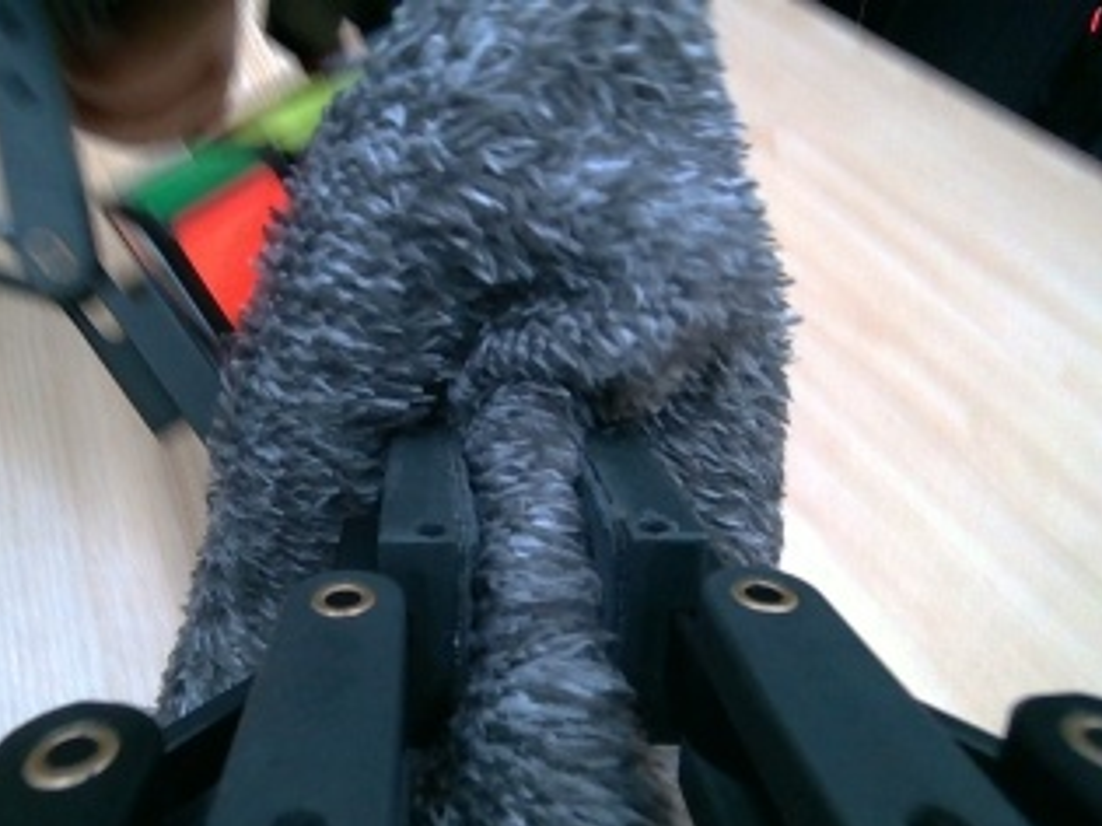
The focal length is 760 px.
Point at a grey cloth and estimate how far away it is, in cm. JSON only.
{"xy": [530, 278], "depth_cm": 9.0}
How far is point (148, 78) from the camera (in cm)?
15.2
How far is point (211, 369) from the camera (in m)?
0.097
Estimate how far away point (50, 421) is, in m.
0.235
